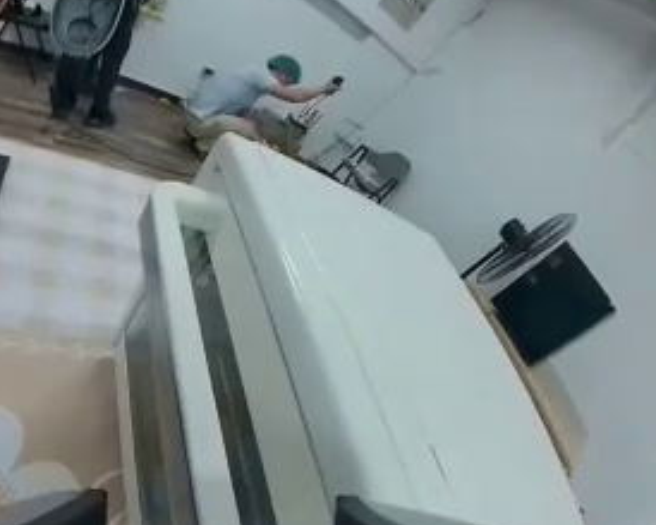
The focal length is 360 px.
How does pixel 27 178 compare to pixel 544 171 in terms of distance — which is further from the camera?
pixel 544 171

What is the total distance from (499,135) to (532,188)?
0.54 meters

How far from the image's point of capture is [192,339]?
0.14 m

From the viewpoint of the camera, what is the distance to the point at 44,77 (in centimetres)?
198.6

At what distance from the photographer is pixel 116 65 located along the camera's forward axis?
193.5cm

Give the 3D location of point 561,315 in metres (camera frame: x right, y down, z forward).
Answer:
(1.085, 0.206, 1.624)

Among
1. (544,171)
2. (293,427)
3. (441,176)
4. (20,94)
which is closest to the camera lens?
(293,427)

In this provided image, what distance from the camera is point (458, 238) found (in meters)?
3.08

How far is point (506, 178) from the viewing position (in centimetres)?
290.8

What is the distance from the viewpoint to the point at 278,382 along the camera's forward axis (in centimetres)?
14.0

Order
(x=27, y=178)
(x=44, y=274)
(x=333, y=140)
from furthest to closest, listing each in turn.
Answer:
1. (x=333, y=140)
2. (x=27, y=178)
3. (x=44, y=274)

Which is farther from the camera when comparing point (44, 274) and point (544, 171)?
point (544, 171)

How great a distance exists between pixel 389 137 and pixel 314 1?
143.2 centimetres

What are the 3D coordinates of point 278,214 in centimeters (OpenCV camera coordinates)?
(-2.4, -2.4, 18.2)

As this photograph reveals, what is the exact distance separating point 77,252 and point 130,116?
2.48 metres

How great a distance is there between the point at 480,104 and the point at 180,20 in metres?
2.50

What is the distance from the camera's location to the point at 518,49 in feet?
9.70

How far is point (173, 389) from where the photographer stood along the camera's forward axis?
0.12 meters

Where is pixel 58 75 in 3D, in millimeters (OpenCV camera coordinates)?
(-1519, -1214, 1725)

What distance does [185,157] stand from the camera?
2.42 metres

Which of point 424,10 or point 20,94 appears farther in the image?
point 424,10

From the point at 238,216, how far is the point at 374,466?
13.4cm

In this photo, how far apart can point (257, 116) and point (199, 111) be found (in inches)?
31.04
